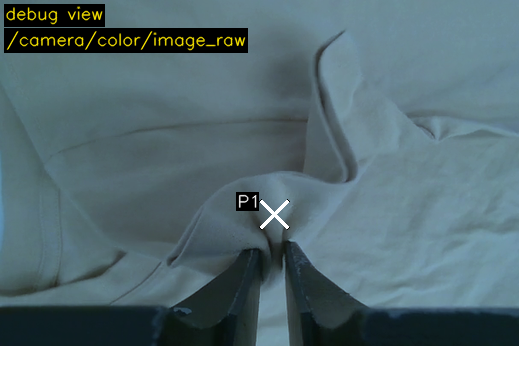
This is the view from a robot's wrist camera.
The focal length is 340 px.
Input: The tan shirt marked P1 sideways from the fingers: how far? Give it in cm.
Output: Right: 0.1 cm
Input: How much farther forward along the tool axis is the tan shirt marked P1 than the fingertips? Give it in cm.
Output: 0.6 cm
